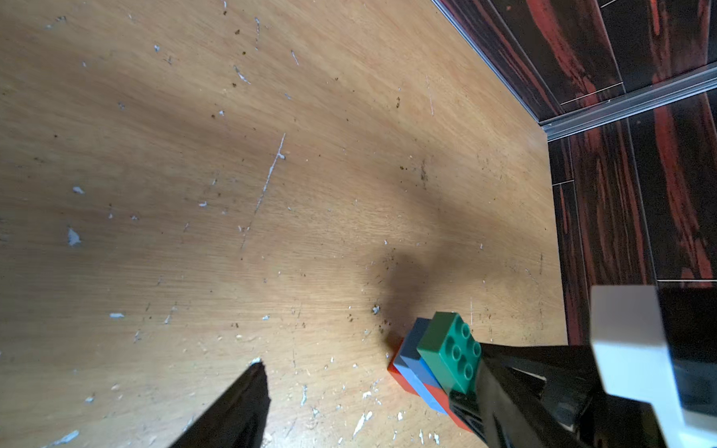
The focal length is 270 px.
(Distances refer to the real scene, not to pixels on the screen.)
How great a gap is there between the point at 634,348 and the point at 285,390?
0.18 metres

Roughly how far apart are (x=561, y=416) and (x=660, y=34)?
621 mm

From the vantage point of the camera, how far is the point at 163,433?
14.0 cm

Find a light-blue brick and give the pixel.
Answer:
(411, 355)

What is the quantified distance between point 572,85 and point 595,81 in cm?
4.1

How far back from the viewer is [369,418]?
8.60 inches

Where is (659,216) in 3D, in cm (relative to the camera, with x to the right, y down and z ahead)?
(59.7, -1.4, 50.8)

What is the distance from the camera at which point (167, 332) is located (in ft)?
0.48

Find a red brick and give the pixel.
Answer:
[402,384]

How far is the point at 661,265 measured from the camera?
0.50 metres

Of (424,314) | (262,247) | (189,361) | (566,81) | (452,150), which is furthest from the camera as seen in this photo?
(566,81)

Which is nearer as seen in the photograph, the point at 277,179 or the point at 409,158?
the point at 277,179

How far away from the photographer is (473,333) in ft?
1.08

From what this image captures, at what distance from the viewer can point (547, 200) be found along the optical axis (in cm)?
59.6

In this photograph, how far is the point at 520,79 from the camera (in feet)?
1.73

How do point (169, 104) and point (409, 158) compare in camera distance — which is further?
point (409, 158)

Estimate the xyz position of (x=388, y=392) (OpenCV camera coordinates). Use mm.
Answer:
(27, 137, 234)

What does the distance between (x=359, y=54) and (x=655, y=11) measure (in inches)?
19.48

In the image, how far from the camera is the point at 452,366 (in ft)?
0.54
